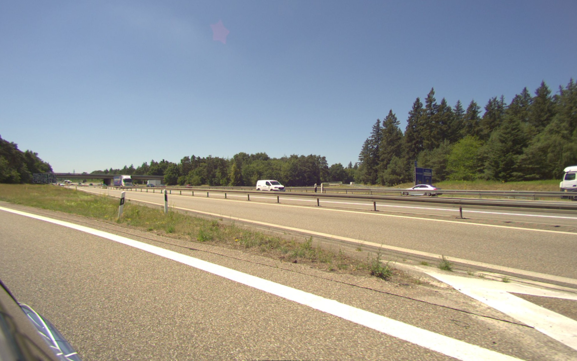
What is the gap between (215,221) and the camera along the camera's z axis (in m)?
11.0

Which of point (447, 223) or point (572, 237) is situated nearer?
point (572, 237)

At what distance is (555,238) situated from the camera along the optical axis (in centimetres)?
725

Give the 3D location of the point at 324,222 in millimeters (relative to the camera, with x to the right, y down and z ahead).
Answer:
(1406, 1445, 10389)

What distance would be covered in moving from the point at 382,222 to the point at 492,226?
326 cm

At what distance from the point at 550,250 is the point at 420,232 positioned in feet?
9.04

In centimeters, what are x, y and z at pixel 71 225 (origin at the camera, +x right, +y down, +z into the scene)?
(-662, 139, 936)

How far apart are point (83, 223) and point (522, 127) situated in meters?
96.3

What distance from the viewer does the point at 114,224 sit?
982 cm

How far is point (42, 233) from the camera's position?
811cm

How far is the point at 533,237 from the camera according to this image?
751 cm

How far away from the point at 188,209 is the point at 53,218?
650 cm

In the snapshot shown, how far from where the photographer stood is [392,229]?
889cm

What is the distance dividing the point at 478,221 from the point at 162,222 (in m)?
11.1

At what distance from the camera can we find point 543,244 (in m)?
6.58

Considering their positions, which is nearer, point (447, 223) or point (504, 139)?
point (447, 223)

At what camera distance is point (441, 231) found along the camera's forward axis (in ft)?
28.2

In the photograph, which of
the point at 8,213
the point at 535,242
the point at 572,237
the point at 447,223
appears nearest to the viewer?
the point at 535,242

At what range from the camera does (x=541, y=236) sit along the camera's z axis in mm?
7653

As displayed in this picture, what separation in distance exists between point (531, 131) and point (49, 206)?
98.7 m

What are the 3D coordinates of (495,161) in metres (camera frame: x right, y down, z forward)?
(53.20, -4.30, 75.40)

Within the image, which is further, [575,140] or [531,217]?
[575,140]

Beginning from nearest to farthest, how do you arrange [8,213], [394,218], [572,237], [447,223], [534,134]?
[572,237], [447,223], [394,218], [8,213], [534,134]
